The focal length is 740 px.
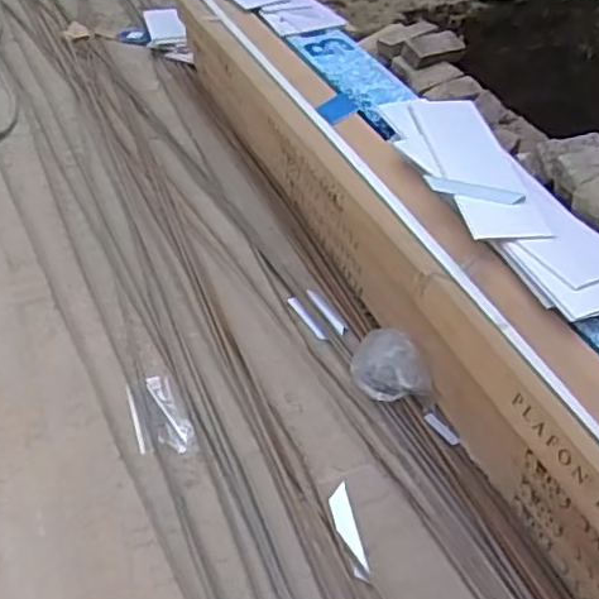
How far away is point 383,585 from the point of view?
154.9cm

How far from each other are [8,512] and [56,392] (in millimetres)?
359

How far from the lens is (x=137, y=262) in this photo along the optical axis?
7.547 feet

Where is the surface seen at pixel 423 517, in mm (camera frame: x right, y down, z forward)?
(283, 496, 1663)

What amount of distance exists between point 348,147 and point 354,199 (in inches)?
10.77

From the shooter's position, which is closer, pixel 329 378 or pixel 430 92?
pixel 329 378

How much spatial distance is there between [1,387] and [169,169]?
1.027 meters

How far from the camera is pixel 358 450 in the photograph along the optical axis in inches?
70.51

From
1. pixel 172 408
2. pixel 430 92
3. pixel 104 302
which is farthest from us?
pixel 430 92

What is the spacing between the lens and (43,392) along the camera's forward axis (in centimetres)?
199.0

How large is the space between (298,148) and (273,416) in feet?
2.762

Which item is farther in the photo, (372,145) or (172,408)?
(372,145)

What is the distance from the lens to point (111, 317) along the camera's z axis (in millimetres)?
2159

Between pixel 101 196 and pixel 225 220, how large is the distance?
45.8cm

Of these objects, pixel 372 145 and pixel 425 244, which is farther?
pixel 372 145

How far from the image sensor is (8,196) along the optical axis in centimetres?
256.2

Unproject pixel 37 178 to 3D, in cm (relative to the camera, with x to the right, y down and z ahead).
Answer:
(-93.8, -43.1, 265.0)

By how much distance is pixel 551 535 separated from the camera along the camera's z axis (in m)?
1.558

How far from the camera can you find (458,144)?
206.6 cm

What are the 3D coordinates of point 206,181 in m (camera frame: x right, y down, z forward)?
(-0.329, -0.419, 2.620)

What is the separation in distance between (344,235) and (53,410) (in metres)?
0.916

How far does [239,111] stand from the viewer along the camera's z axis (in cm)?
269.1

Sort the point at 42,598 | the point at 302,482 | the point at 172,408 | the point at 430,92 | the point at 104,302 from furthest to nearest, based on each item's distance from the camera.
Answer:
the point at 430,92 → the point at 104,302 → the point at 172,408 → the point at 302,482 → the point at 42,598
